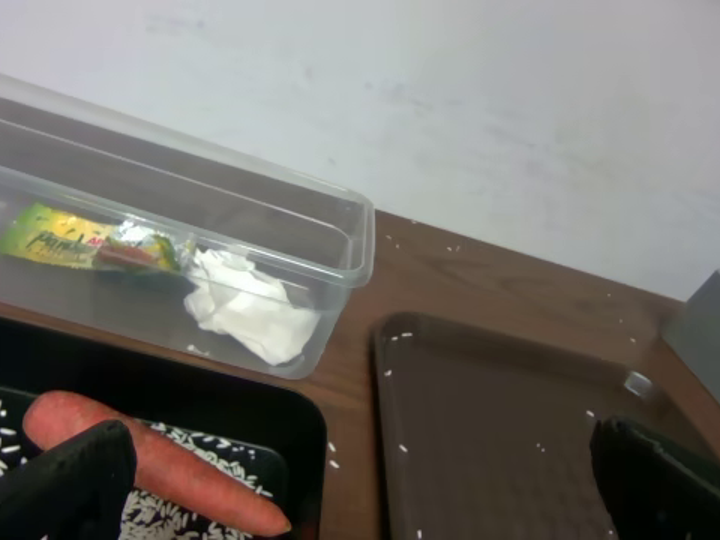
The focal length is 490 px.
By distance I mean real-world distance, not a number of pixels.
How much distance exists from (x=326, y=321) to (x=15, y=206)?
0.19m

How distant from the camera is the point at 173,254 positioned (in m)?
0.28

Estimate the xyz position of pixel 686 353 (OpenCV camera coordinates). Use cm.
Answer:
(37.6, 9.6, 55.2)

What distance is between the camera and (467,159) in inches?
23.69

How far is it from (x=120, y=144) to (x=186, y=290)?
14.8cm

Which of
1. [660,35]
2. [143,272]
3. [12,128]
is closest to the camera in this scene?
[143,272]

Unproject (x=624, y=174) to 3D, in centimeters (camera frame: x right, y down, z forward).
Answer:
(34.0, -12.2, 61.8)

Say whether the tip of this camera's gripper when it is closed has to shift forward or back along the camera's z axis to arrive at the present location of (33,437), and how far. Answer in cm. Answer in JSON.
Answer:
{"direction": "forward", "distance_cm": 13.2}

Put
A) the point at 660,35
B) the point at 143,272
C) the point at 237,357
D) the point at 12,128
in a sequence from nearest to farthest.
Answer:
1. the point at 143,272
2. the point at 237,357
3. the point at 12,128
4. the point at 660,35

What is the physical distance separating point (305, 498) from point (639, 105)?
1.899ft

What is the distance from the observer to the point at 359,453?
0.983 ft

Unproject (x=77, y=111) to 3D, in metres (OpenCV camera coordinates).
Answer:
(-0.209, -0.117, 0.361)

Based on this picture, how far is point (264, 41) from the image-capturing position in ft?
1.72

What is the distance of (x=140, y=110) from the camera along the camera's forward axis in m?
0.56

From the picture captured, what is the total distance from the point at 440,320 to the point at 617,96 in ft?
1.19

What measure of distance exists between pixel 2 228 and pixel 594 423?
0.45 meters

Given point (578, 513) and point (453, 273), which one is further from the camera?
point (453, 273)

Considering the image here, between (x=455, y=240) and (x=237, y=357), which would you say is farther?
(x=455, y=240)

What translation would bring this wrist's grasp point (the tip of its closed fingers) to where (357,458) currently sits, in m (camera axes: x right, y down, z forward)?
(-0.002, 0.081, 0.202)

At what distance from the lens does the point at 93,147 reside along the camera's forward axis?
368mm

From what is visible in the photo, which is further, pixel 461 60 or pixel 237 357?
pixel 461 60

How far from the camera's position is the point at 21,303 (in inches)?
12.11

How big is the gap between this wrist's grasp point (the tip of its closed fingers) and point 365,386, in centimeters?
26.2

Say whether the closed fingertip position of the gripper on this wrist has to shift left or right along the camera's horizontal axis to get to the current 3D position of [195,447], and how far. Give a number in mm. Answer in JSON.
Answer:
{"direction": "left", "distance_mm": 90}

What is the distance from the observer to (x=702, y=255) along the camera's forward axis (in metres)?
0.68

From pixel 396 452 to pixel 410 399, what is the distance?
5.3 centimetres

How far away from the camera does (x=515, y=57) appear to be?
543mm
